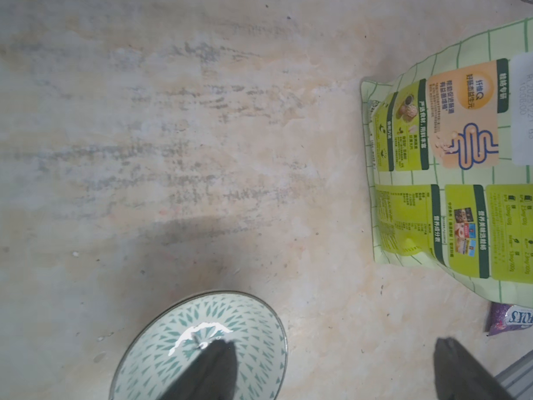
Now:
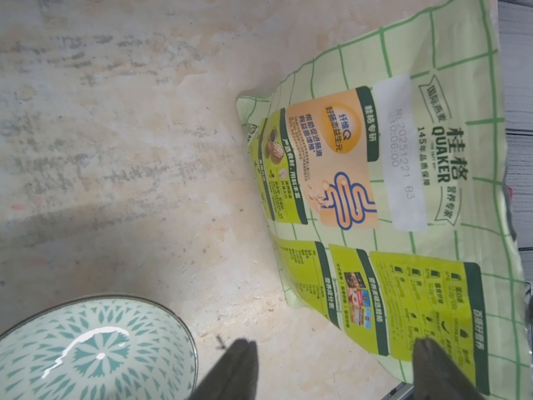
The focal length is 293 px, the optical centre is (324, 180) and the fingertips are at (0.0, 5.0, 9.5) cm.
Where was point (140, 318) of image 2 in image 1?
[236, 317]
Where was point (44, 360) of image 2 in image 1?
[165, 341]
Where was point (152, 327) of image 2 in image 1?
[244, 325]
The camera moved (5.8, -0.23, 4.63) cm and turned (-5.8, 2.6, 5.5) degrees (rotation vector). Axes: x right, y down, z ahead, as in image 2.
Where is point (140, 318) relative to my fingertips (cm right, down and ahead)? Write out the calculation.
In image 1: (236, 317)
Lens distortion: small
With the camera's turn undone = (236, 317) rotated by (5.8, -2.6, -5.5) degrees = (237, 292)
Shift in x = 237 - 140 = 97 px
Pixels from centre = 237 - 324 = -87 px
Depth = (focal length * move right - pixels from centre * move ahead) / shift = (293 * 5.8 - (-87) * 4.63) / 97 = (1699.4 - (-402.81)) / 97 = 2102.21 / 97 = 21.7 cm
Right of the camera ≈ -13.8 cm
Down from the camera ≈ 9.5 cm
Offset = (right, down, depth) - fingertips = (-13.8, 9.5, 21.7) - (0.0, 5.0, 9.5) = (-13.8, 4.5, 12.2) cm
If I closed now, would that point be between the fingertips? no
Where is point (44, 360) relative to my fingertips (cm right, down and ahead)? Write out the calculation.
In image 1: (165, 341)
Lens distortion: small
With the camera's turn undone = (165, 341) rotated by (5.8, -2.6, -5.5) degrees = (171, 322)
Shift in x = 171 - 44 = 127 px
Pixels from centre = 171 - 324 = -153 px
Depth = (focal length * move right - pixels from centre * move ahead) / shift = (293 * 5.8 - (-153) * 4.63) / 127 = (1699.4 - (-708.39)) / 127 = 2407.79 / 127 = 19.0 cm
Right of the camera ≈ -18.4 cm
Down from the camera ≈ 10.9 cm
Offset = (right, down, depth) - fingertips = (-18.4, 10.9, 19.0) - (0.0, 5.0, 9.5) = (-18.4, 5.9, 9.5) cm
If I closed now, would that point be between the fingertips? no
